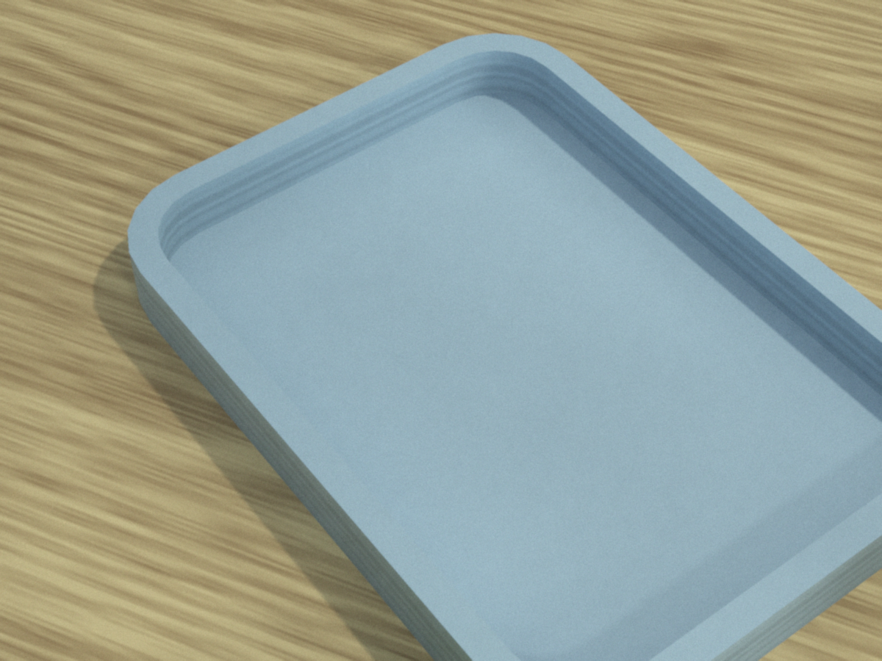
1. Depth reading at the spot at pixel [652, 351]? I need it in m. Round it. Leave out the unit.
0.39
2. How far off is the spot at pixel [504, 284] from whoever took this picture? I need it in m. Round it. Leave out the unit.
0.40
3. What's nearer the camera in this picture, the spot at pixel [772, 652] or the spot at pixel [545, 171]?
spot at pixel [772, 652]
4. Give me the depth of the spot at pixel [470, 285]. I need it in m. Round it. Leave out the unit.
0.40
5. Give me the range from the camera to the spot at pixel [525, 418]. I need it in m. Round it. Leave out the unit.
0.37
